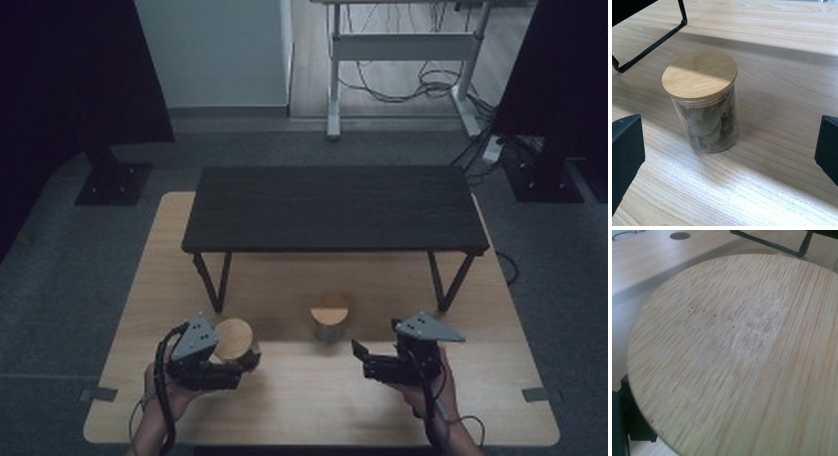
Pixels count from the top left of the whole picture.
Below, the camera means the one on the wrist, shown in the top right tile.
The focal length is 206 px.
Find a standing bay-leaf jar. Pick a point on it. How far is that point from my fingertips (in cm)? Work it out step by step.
Where the fingertips would meet: at (727, 124), depth ~ 11.2 cm
Standing bay-leaf jar: at (704, 110), depth ~ 17.5 cm
Forward = object depth - fingertip depth = 17.5 - 11.2 = 6.3 cm
Right of the fingertips ~ -1.4 cm
Down from the fingertips ~ -0.8 cm
Total distance = sqrt(forward**2 + right**2 + down**2) = sqrt(6.3**2 + (-1.4)**2 + (-0.8)**2) = 6.5 cm
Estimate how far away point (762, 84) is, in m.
0.28
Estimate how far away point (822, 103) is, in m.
0.24
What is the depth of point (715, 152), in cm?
22.0
